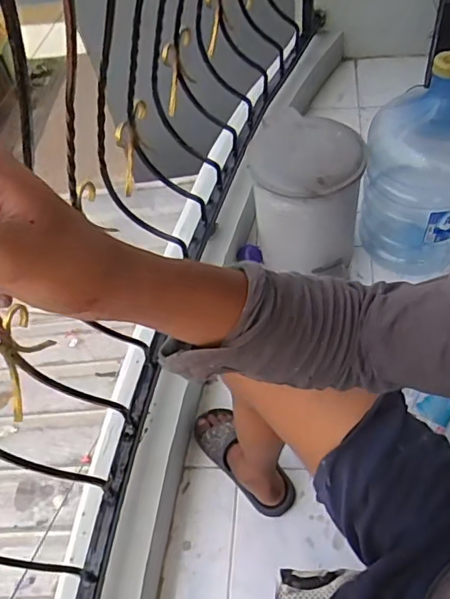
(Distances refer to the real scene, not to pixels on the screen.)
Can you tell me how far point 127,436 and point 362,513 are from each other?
50.3 centimetres

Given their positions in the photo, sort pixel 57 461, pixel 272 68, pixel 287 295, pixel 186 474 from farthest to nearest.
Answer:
pixel 57 461
pixel 272 68
pixel 186 474
pixel 287 295

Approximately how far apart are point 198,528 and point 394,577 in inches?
22.20

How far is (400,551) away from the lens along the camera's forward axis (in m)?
0.50

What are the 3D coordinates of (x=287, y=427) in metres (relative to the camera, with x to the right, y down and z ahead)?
(0.079, 0.161, 0.649)

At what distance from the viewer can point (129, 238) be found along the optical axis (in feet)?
3.65

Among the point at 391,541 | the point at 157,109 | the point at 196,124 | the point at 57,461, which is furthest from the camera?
the point at 57,461

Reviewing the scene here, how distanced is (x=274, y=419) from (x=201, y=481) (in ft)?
1.57

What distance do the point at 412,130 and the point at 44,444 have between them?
197.0cm

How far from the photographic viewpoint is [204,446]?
1.09 metres

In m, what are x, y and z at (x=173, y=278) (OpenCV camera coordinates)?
(-0.029, -0.012, 0.308)

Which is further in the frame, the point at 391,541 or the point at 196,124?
the point at 196,124

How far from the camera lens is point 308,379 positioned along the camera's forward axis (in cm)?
41.8

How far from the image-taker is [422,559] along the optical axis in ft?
1.59

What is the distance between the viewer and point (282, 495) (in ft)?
3.22

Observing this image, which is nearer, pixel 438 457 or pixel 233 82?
pixel 438 457

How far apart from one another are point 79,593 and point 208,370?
0.62 metres

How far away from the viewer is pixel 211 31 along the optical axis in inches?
57.00

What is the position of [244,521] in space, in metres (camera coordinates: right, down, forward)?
(0.038, 0.431, 0.998)

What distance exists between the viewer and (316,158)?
1116mm

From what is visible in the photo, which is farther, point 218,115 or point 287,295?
point 218,115

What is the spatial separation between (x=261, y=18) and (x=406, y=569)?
1619mm

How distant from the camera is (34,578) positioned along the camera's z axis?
195.8 centimetres
